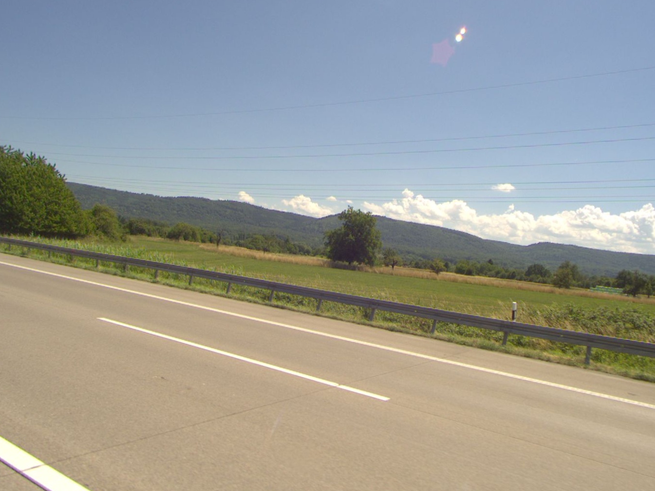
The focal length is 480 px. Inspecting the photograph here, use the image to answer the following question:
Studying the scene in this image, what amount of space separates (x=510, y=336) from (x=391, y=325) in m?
3.88

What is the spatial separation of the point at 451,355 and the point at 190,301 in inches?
305

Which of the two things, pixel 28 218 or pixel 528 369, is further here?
pixel 28 218

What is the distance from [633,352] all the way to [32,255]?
86.0 feet

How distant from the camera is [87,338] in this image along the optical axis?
710 cm

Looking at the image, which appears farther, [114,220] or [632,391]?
[114,220]

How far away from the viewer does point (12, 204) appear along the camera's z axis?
48662 mm

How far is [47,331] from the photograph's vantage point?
7211 mm

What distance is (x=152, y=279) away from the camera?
1993cm

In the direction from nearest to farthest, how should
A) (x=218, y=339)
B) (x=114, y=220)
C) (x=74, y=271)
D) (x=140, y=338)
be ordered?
1. (x=140, y=338)
2. (x=218, y=339)
3. (x=74, y=271)
4. (x=114, y=220)

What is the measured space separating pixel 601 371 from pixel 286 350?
24.0ft

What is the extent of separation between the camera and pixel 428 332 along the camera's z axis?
13756 mm

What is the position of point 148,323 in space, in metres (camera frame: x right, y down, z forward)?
(-3.38, 1.42, 9.10)

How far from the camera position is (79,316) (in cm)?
894

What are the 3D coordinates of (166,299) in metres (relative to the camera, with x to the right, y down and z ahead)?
(-4.61, 1.49, 13.86)

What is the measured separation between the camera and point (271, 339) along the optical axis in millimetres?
9128

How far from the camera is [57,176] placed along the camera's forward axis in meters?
58.2

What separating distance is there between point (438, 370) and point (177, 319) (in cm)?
549

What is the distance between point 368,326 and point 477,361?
14.4ft

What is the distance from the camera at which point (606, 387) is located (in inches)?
338

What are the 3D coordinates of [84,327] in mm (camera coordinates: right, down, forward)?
(-3964, 1295, 7922)

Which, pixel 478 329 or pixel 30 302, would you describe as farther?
pixel 478 329

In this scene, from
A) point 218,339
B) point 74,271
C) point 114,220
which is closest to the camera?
point 218,339
